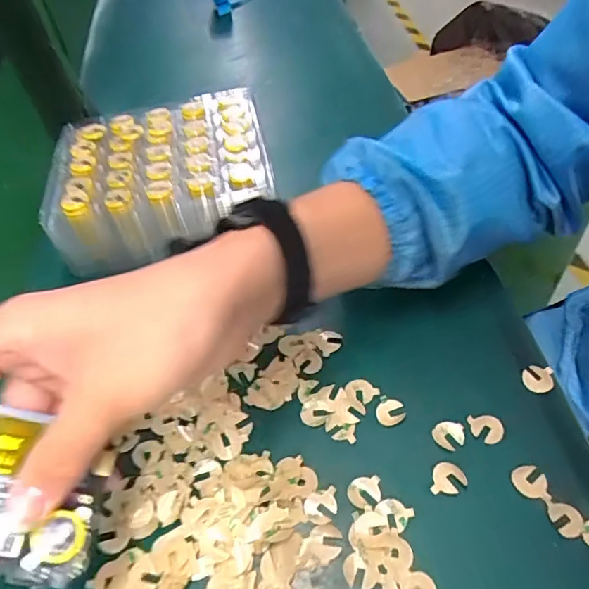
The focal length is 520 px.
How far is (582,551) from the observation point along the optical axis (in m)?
0.26

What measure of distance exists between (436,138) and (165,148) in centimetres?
21.7

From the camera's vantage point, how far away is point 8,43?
458 mm

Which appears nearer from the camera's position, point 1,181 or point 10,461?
point 10,461

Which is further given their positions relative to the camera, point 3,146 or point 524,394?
point 3,146

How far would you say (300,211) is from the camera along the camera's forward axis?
0.28 meters

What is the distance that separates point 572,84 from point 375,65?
15.99 inches

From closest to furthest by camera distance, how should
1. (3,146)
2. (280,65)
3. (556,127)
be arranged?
(556,127), (3,146), (280,65)

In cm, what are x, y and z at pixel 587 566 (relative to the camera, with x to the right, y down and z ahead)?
(14.2, 13.2, 26.0)

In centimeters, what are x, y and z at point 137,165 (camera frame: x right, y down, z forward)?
(-12.4, -10.2, 40.8)

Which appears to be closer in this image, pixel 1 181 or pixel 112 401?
pixel 112 401

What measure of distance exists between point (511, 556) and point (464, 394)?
91 millimetres

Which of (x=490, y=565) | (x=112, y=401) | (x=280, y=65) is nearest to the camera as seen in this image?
(x=112, y=401)

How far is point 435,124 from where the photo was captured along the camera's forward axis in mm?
338

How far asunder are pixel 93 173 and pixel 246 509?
0.28m

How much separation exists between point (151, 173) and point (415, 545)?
31.1 cm

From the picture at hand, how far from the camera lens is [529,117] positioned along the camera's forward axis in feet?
1.04

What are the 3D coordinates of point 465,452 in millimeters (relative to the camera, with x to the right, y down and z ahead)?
(97, 89, 299)

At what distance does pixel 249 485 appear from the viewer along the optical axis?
295mm

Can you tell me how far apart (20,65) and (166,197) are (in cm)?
24.2

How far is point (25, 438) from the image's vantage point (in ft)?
0.77

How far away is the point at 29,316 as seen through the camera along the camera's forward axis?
0.738 feet

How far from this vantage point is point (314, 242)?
0.28 m
